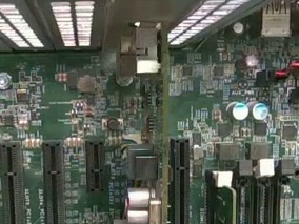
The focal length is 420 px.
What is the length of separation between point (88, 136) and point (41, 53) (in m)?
0.05

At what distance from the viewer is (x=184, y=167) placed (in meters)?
0.20

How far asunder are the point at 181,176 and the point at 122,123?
3.8cm

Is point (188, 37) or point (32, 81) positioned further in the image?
point (32, 81)

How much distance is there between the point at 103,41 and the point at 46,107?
0.154 feet

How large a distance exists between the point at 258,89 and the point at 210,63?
0.03m

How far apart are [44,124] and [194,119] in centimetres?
7.4

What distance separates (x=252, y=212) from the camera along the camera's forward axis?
0.21 meters

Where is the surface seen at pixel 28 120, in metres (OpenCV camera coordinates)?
(-0.058, 0.004, 0.197)

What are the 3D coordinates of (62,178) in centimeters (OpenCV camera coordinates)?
(-4.3, 3.2, 19.8)

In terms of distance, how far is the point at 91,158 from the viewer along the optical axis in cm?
19.5

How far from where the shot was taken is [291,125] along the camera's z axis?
8.52 inches

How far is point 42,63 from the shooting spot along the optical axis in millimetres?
198

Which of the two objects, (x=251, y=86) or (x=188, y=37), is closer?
(x=188, y=37)

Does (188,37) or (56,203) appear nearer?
(188,37)

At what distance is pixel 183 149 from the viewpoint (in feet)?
0.66

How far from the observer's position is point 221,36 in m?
0.21

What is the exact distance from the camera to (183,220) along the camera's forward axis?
20.3cm

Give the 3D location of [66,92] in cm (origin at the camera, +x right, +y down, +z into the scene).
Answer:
(-4.1, -0.9, 20.0)

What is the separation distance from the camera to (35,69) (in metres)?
0.20

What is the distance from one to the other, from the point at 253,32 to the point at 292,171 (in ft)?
0.23
